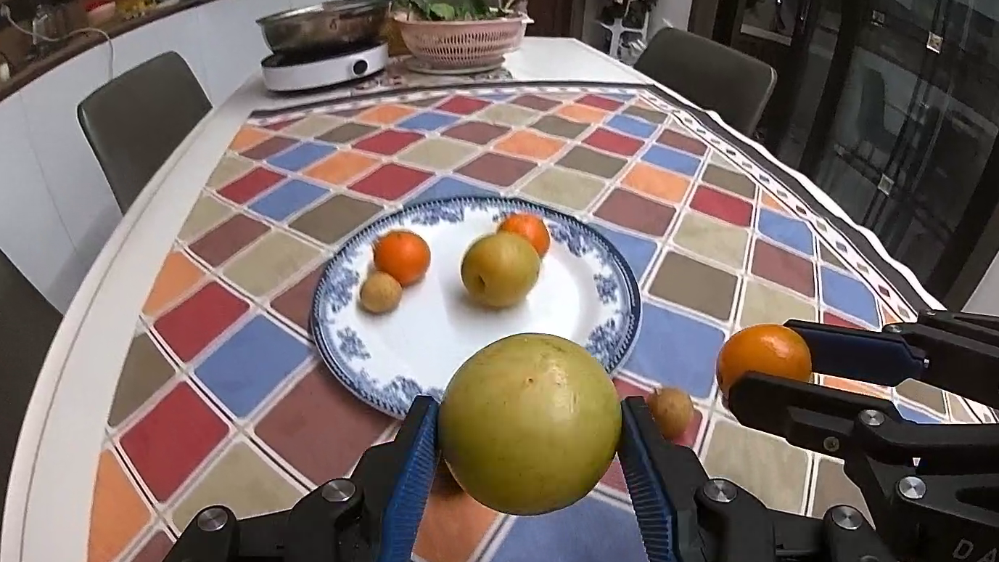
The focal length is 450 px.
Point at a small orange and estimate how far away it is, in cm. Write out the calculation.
Pixel: (402, 253)
Edges: (389, 275), (416, 234)
Apparent size = sqrt((416 - 389)^2 + (275 - 234)^2) = 49 px
True size ≈ 3.3 cm
Depth = focal length * true size / apparent size = 450 * 3.3 / 49 = 30.3 cm
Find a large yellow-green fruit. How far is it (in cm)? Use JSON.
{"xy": [531, 414], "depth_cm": 9.6}
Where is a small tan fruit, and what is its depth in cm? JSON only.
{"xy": [672, 407], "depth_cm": 21.8}
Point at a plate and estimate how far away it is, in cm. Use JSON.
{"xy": [583, 299], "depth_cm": 30.1}
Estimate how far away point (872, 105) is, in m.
1.010
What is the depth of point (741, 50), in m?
1.740
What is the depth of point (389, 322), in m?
0.277
